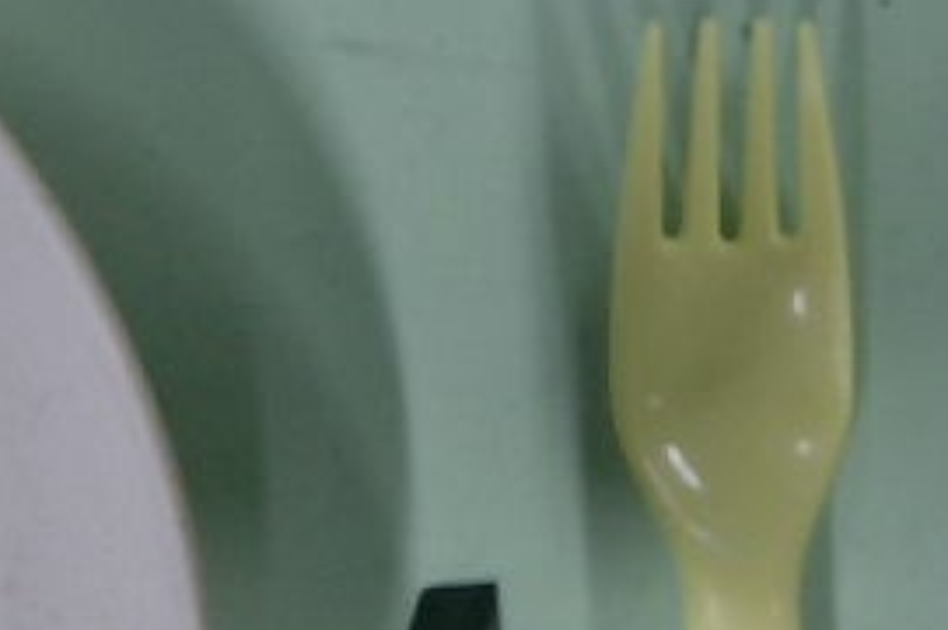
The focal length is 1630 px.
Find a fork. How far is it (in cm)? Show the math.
Location: (736, 400)
Endpoints: (631, 470), (837, 470)
Size in the image = 837 − 631 = 206 px
Actual size ≈ 2.2 cm
Distance from the camera = focal length × actual size / size in the image = 1630 × 2.2 / 206 = 17.4 cm
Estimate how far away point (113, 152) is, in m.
0.171
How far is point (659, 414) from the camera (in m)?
0.170
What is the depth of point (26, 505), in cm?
17.1
